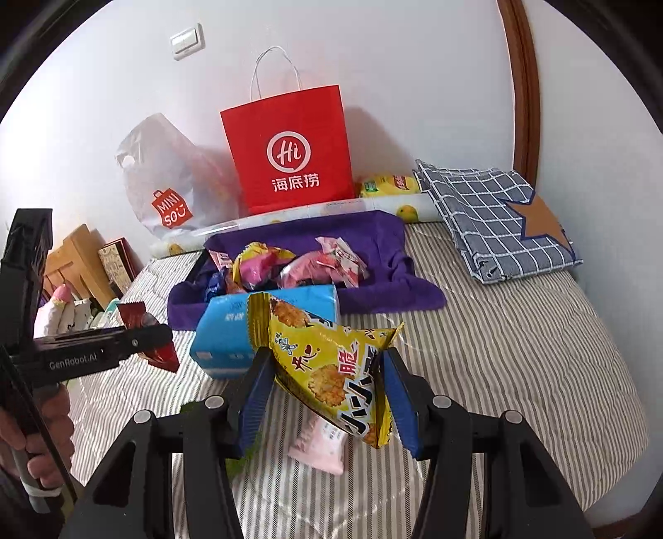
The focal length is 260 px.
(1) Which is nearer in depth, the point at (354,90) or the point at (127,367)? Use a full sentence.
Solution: In the comparison between the point at (354,90) and the point at (127,367), the closer to the camera is the point at (127,367).
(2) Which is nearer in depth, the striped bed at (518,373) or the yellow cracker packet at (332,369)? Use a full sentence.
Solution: In the comparison between the striped bed at (518,373) and the yellow cracker packet at (332,369), the closer to the camera is the yellow cracker packet.
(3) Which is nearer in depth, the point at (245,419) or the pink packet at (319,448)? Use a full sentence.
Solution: In the comparison between the point at (245,419) and the pink packet at (319,448), the closer to the camera is the point at (245,419).
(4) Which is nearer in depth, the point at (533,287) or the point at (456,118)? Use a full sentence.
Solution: In the comparison between the point at (533,287) and the point at (456,118), the closer to the camera is the point at (533,287).
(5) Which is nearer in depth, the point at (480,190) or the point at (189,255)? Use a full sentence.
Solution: In the comparison between the point at (480,190) and the point at (189,255), the closer to the camera is the point at (480,190).
